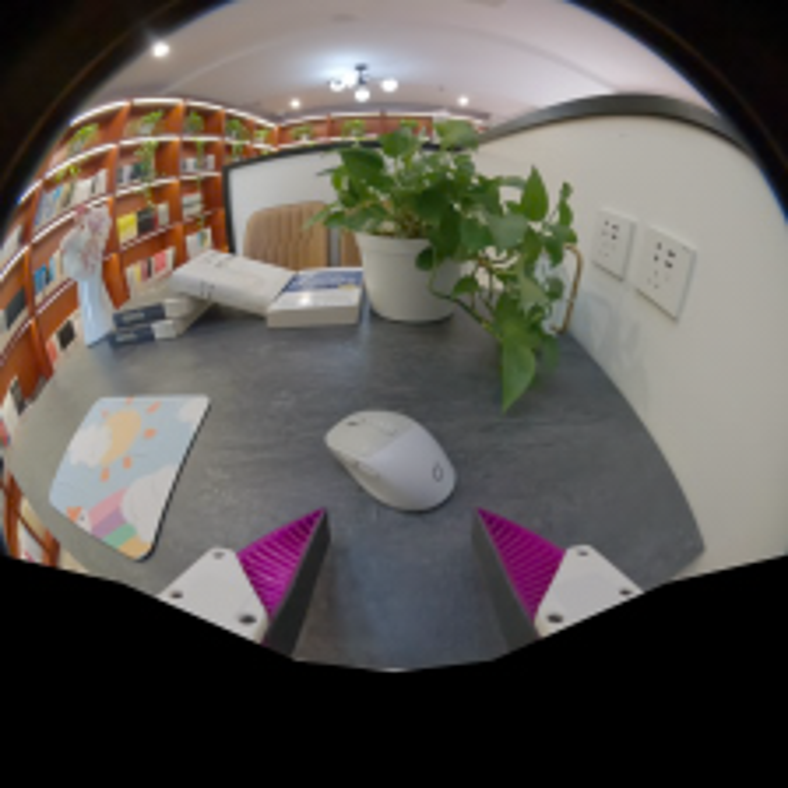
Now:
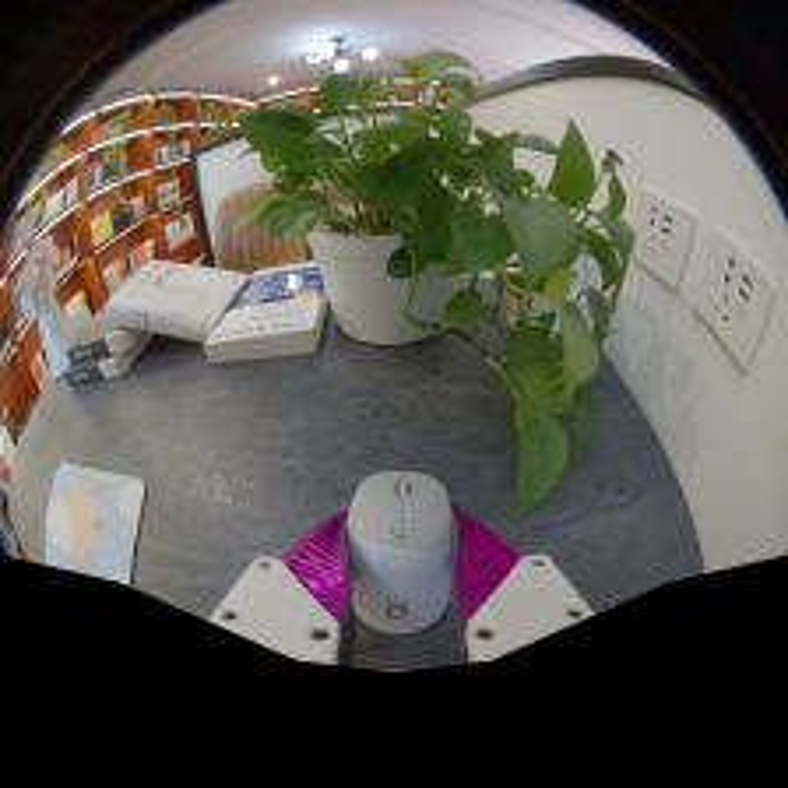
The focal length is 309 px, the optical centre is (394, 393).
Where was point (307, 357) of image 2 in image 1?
[350, 326]
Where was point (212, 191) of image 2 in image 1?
[242, 206]
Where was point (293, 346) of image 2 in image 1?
[339, 318]
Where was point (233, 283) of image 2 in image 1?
[284, 276]
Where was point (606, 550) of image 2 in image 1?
[578, 446]
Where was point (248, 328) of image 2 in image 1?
[303, 303]
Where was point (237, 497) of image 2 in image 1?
[299, 401]
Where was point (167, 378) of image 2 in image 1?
[226, 337]
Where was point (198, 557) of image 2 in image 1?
[261, 440]
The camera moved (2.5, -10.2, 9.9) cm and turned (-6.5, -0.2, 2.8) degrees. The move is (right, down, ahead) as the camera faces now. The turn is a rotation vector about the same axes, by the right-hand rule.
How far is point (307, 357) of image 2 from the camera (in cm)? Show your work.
In image 1: (350, 326)
Lens distortion: small
Corrected for the turn = (350, 326) rotated by (6.5, 0.2, -2.8) degrees = (346, 291)
Shift in y = 291 - 357 = -66 px
Pixels from centre = 291 - 393 = -102 px
Depth = (focal length * move down - pixels from centre * move ahead) / shift = (309 * (-10.2) - (-102) * 9.9) / (-66) = (-3151.8 - (-1009.8)) / (-66) = -2142 / (-66) = 32.5 cm
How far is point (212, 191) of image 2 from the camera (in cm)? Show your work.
In image 1: (242, 206)
Lens distortion: too large to triangulate
Depth ~ 97.3 cm
